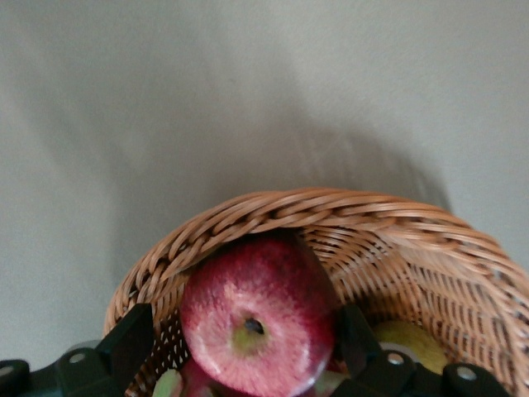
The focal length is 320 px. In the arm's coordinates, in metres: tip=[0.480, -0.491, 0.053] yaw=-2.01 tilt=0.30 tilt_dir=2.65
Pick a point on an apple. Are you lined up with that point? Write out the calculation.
Apple: pixel (258, 327)
Spot straight below the gripper: (247, 323)
Offset right in the picture ≈ 0.007 m
Offset up in the picture ≈ 0.019 m
Picture right, in the arm's axes = (cos(yaw), sin(yaw)) = (cos(-2.01), sin(-2.01)) = (-0.425, -0.905)
Picture up, in the arm's axes = (-sin(yaw), cos(yaw)) = (0.905, -0.425)
Move = offset right · picture right + offset up · picture up = 0.007 · (-0.425, -0.905) + 0.019 · (0.905, -0.425) = (0.014, -0.014) m
Target = tip + move = (0.480, -0.491) + (0.014, -0.014) = (0.494, -0.505) m
Distance to move = √(0.014² + (-0.014)²) = 0.01980 m
Lined up (within 0.02 m)? 0.01980 < 0.02, so yes
